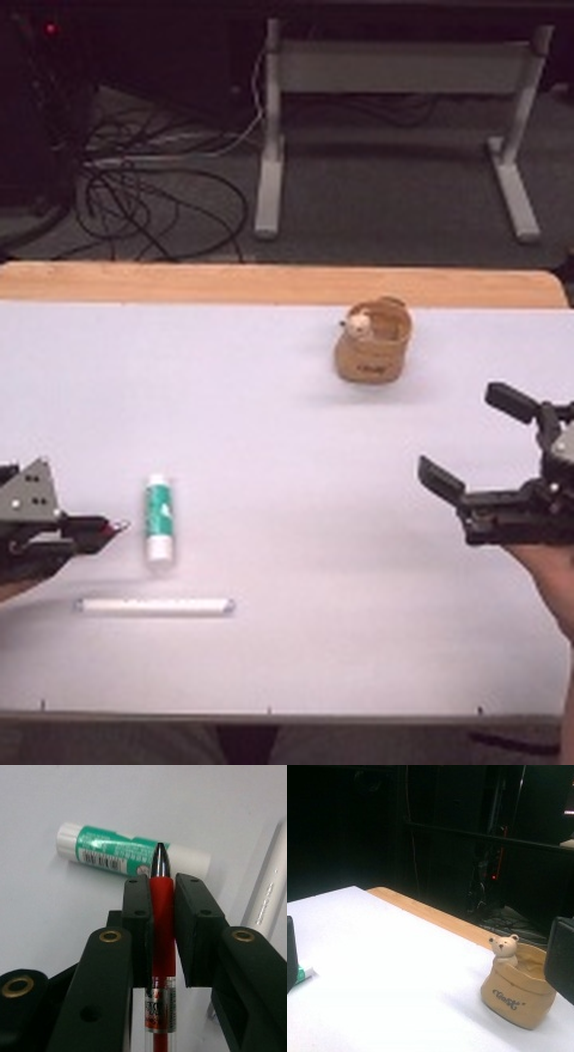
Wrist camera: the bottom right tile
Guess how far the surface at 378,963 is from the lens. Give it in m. 0.409 m.
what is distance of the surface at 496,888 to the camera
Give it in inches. 84.8 in.
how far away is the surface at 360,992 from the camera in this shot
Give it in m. 0.348 m.
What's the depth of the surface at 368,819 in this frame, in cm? 138.9 cm.
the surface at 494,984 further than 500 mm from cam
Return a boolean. False
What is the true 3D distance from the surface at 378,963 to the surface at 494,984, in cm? 17.7 cm.
